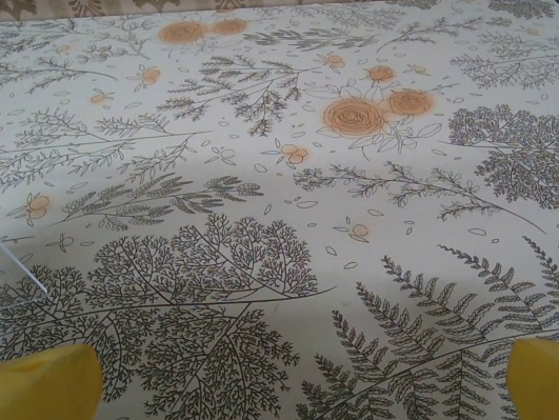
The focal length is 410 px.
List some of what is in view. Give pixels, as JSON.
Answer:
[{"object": "clear tray", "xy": [7, 263]}]

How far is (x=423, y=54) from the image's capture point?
31.2 cm

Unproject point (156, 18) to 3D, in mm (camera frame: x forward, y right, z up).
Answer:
(372, -111, 173)

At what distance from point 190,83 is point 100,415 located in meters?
0.22

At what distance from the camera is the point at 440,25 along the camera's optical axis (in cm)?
33.9

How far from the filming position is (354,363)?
0.537 ft

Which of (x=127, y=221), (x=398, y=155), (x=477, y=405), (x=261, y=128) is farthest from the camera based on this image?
(x=261, y=128)

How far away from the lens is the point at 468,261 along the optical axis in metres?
0.19

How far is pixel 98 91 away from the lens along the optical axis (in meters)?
0.30

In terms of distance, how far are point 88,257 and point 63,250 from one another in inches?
0.60

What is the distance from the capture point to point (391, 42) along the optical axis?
325mm

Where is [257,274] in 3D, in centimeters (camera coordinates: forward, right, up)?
(19.3, -1.0, -3.0)

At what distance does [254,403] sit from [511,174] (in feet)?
0.60

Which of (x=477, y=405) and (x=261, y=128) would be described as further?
(x=261, y=128)

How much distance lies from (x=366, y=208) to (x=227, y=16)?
0.25m

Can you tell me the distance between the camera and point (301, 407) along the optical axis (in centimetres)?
15.4

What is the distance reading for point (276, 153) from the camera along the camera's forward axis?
24.7 centimetres

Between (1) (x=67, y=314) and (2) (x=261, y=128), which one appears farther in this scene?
(2) (x=261, y=128)
